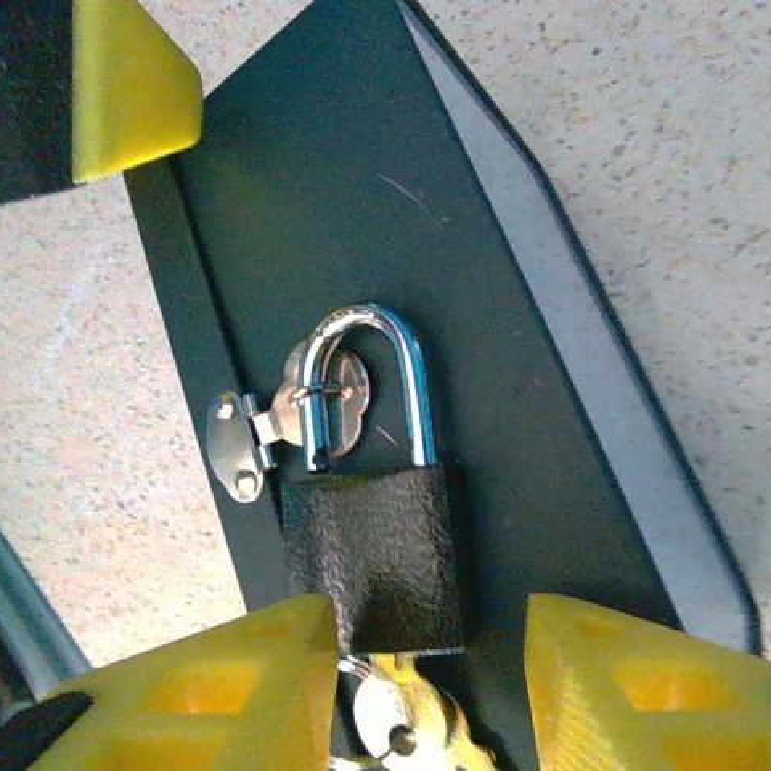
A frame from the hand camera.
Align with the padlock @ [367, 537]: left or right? left
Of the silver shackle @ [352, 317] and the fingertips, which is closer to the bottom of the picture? the fingertips
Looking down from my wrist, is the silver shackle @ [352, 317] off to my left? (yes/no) yes
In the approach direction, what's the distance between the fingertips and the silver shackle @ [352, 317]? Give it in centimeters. around 3.7 cm
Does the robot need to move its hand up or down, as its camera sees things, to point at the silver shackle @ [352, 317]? up
